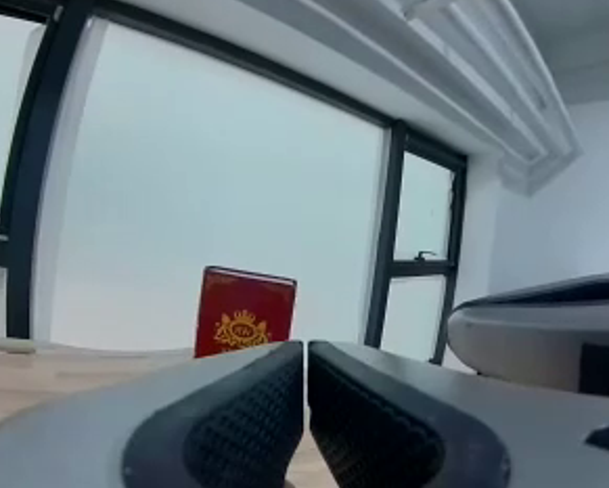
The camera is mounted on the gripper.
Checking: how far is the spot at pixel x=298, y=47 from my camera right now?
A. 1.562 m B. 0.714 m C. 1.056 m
C
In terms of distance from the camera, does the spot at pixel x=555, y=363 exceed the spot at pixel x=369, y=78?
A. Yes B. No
B
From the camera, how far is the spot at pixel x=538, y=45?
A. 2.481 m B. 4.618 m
A
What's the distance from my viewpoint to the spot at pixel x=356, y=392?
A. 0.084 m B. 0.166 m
A
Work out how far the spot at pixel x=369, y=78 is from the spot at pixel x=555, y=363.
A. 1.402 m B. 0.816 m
A
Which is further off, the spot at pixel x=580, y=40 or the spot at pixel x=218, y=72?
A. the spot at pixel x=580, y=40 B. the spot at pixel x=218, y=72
A
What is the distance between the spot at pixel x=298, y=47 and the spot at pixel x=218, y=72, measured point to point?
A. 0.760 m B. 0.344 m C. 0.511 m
B
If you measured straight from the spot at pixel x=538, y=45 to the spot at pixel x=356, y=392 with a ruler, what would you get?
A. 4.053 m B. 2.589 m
A
